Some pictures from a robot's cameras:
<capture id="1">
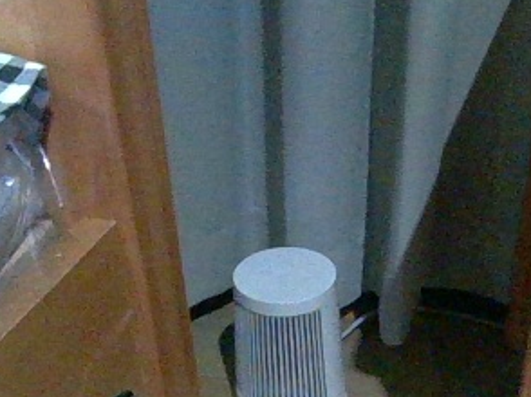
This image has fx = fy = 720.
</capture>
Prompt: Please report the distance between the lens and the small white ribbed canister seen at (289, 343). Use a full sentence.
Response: The z-distance from the camera to the small white ribbed canister seen at (289, 343) is 77.3 cm.

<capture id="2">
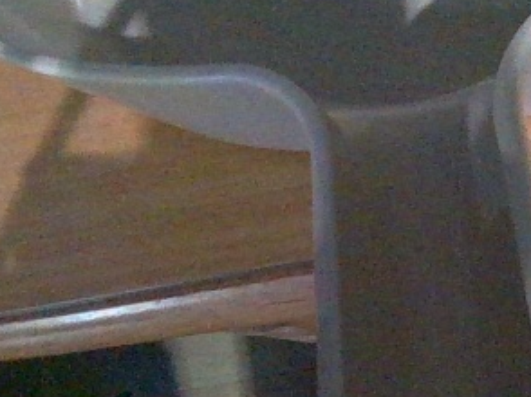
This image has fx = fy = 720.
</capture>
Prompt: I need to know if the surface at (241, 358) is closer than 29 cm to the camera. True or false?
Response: false

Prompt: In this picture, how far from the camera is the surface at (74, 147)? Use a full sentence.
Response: The z-distance from the camera to the surface at (74, 147) is 20.2 cm.

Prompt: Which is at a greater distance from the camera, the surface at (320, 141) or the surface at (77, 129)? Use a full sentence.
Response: Comparing the surface at (320, 141) with the surface at (77, 129), the object at greater depth is the surface at (77, 129).

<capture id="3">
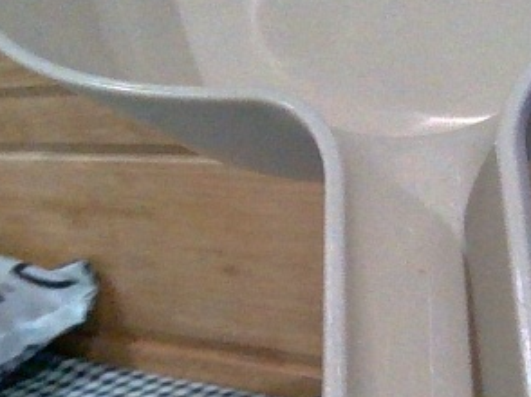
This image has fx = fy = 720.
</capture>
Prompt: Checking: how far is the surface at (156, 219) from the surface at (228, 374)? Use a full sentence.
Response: distance from the surface at (156, 219) to the surface at (228, 374) is roughly 17.7 cm

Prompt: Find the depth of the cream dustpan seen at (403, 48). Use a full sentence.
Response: The z-distance from the camera to the cream dustpan seen at (403, 48) is 19.4 cm.

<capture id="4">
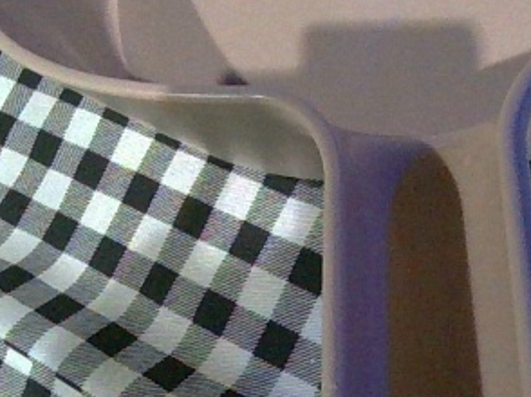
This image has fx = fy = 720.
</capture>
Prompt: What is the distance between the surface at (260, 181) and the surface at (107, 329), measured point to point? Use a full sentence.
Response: Going straight from the surface at (260, 181) to the surface at (107, 329) covers 5.8 cm.

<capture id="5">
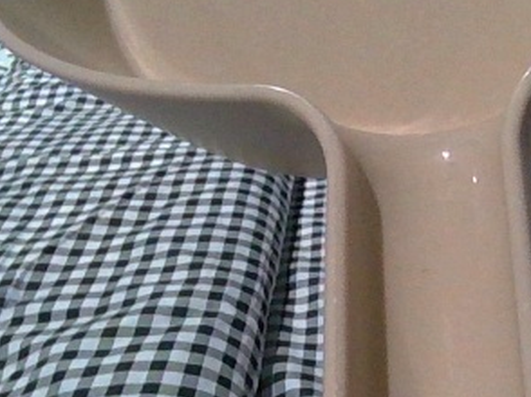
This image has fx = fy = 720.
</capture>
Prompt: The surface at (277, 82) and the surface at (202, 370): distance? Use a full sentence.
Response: A string stretched from the surface at (277, 82) to the surface at (202, 370) would measure 30.0 cm.

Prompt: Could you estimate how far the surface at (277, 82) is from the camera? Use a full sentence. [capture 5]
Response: The camera sees the surface at (277, 82) at a depth of 19.2 cm.

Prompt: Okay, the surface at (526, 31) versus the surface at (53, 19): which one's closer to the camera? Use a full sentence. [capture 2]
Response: Weighing the surface at (526, 31) against the surface at (53, 19) for camera distance, the nearer is the surface at (526, 31).

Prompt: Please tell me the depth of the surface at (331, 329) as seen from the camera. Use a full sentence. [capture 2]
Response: The surface at (331, 329) sits 8.7 cm from the camera.

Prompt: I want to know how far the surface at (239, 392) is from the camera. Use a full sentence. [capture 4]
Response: Looking through the camera, the surface at (239, 392) is about 18.3 cm away.

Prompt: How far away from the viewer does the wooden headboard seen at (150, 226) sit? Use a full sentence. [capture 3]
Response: The depth at the wooden headboard seen at (150, 226) is 75.4 cm.

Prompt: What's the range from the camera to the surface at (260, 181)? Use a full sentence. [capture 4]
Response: Along the camera's viewing axis, the surface at (260, 181) is 20.2 cm out.

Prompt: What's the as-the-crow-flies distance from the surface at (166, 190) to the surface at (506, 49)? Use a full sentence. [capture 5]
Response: The direct distance between the surface at (166, 190) and the surface at (506, 49) works out to 54.1 cm.

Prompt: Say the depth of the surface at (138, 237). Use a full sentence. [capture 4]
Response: The depth of the surface at (138, 237) is 21.5 cm.

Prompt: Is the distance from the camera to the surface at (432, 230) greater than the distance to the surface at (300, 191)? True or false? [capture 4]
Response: false

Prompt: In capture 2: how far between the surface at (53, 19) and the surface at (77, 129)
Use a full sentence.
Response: The distance of the surface at (53, 19) from the surface at (77, 129) is about 2.9 cm.

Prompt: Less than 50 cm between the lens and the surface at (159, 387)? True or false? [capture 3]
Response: false

